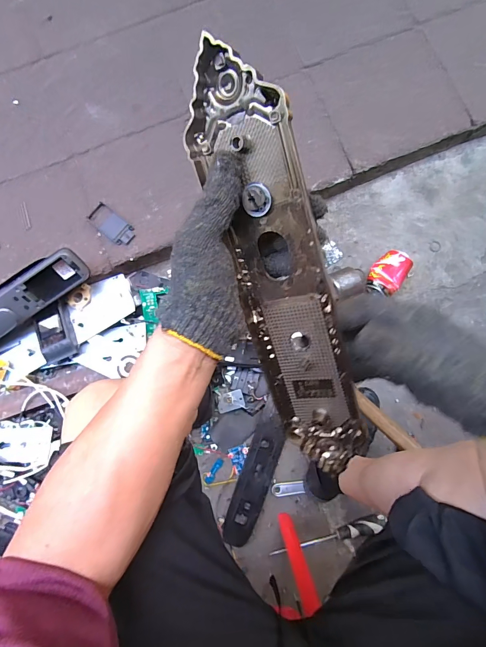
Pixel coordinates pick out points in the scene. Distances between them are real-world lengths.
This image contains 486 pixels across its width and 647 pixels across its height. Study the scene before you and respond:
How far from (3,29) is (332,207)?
3.401 feet

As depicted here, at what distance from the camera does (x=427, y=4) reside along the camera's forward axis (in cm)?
87.4

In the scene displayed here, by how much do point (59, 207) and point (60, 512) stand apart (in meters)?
0.77

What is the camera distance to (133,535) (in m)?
0.25

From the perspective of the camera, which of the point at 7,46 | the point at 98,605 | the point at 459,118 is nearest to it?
the point at 98,605

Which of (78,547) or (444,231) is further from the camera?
(444,231)

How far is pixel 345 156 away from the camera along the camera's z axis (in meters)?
0.79

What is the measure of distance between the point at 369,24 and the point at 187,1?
0.51 metres

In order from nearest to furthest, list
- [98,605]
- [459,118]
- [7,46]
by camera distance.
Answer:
[98,605] → [459,118] → [7,46]

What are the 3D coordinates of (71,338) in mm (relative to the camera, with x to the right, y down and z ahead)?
(-384, 34, 761)

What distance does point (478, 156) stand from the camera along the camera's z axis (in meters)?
0.82

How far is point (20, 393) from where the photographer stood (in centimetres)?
75.8

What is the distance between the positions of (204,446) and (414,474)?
1.507ft

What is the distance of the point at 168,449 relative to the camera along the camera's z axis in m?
0.26

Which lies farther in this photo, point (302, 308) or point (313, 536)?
point (313, 536)

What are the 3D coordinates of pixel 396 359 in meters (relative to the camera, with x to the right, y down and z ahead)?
(0.099, 0.023, 0.219)

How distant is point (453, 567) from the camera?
29.8 cm

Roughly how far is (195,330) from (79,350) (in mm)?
622

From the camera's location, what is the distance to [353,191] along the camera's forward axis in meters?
0.83

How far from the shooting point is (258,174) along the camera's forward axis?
24.0cm

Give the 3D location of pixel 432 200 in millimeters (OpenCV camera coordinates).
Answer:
(463, -302, 829)

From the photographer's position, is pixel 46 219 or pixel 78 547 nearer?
pixel 78 547

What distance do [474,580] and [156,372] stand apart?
0.32 meters
